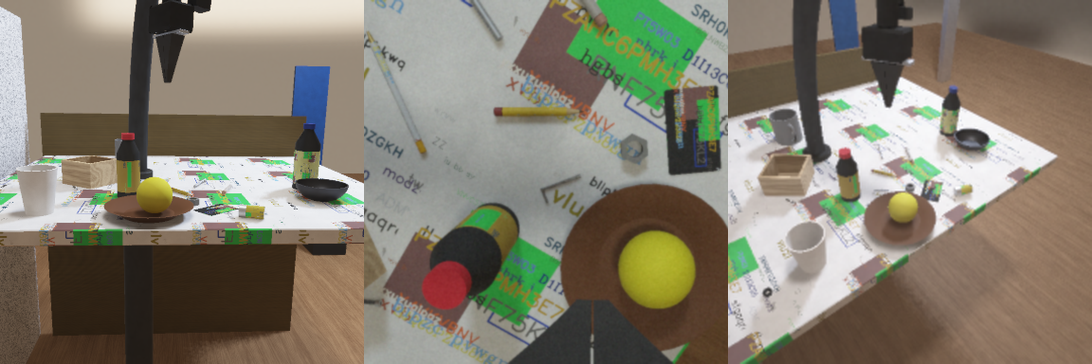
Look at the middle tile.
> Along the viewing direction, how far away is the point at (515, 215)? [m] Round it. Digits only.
0.43
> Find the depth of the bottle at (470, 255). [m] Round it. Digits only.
0.31
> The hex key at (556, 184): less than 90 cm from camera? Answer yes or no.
Yes.
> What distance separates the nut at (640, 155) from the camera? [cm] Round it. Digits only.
40
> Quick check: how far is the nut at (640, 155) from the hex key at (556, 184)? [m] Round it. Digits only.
0.09
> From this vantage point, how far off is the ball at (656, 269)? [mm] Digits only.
351
